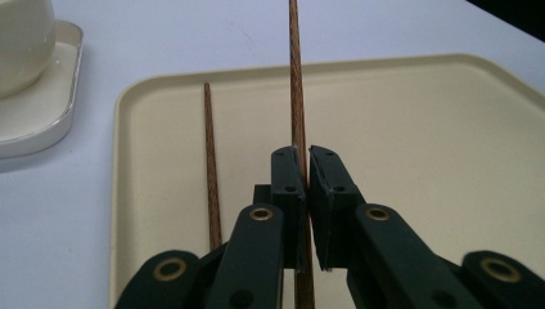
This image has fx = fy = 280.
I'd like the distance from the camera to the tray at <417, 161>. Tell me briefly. 203 mm from the camera.
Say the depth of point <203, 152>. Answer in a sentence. It's 183 mm away.
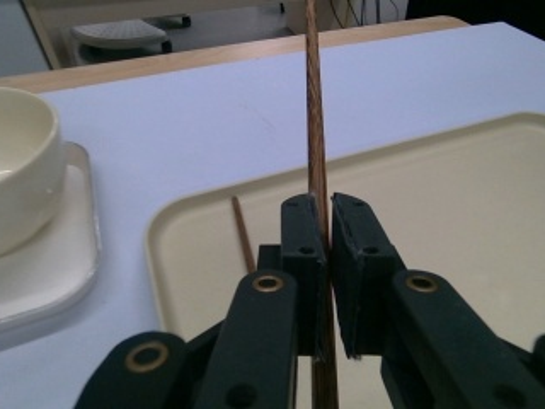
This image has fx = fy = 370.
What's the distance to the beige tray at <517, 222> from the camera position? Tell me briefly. 258 mm or so.
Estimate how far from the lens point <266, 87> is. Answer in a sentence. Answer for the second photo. The depth is 389 mm.
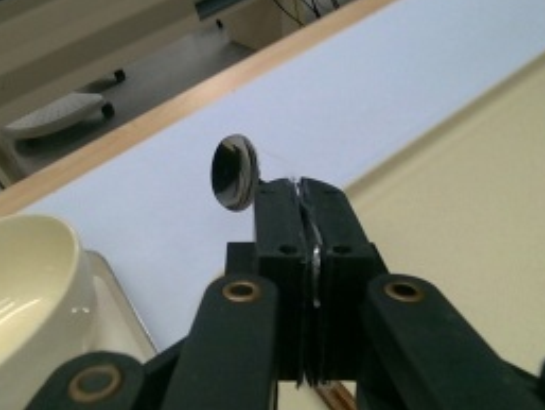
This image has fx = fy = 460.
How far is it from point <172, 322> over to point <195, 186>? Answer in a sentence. I get 126 mm.
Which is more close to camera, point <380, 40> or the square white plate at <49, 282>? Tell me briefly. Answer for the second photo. Looks like the square white plate at <49, 282>.
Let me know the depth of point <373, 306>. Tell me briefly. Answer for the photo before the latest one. 77 mm, roughly.
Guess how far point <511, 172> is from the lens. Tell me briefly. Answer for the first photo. 209 mm from the camera.
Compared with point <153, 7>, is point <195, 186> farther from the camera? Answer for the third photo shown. no
